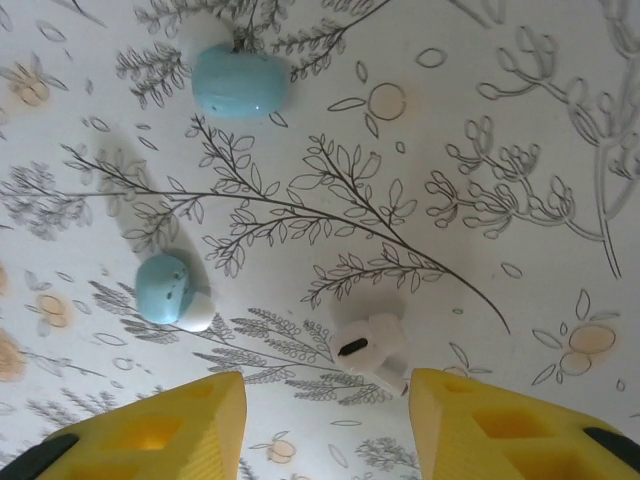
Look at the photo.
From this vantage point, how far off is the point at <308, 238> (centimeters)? 11.4
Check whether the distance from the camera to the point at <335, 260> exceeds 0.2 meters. No.
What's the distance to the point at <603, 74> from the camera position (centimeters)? 8.8
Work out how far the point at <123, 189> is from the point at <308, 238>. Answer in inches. 2.2
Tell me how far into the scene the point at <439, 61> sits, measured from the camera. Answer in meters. 0.091
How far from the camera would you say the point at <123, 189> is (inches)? 4.5
